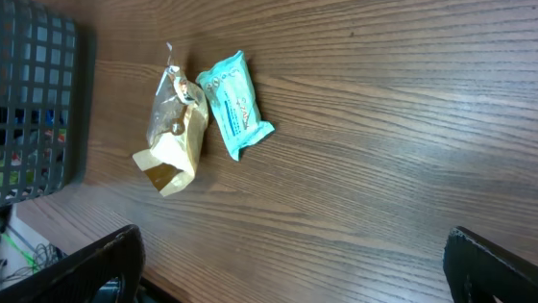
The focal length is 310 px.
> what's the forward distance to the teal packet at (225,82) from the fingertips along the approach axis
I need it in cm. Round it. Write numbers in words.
Thirty-two centimetres.
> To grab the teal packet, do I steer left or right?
Left.
